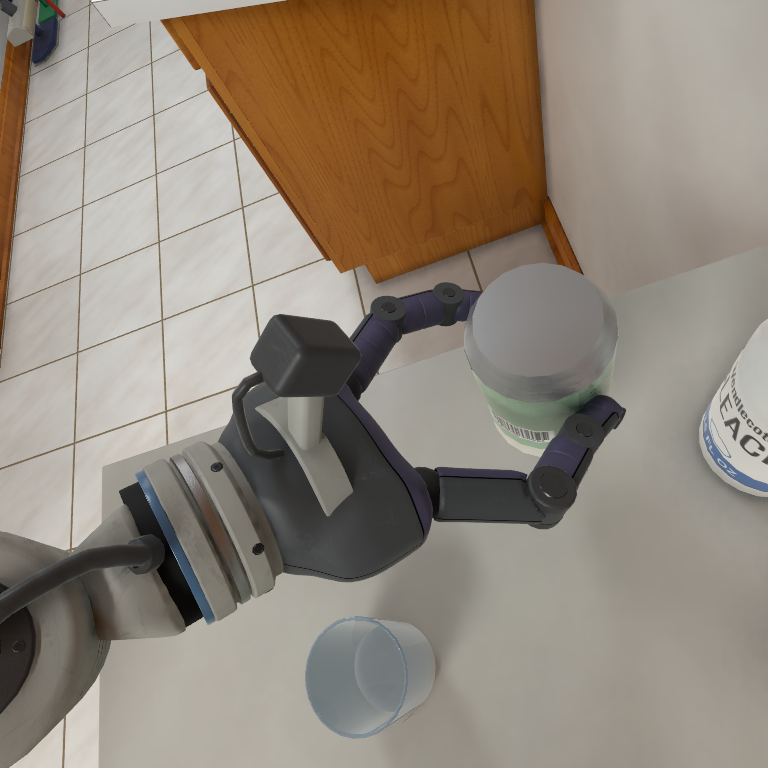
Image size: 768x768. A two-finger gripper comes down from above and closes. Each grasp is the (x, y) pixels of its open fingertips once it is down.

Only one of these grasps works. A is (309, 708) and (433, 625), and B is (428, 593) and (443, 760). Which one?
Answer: A

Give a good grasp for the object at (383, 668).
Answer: [[381, 601], [407, 737]]

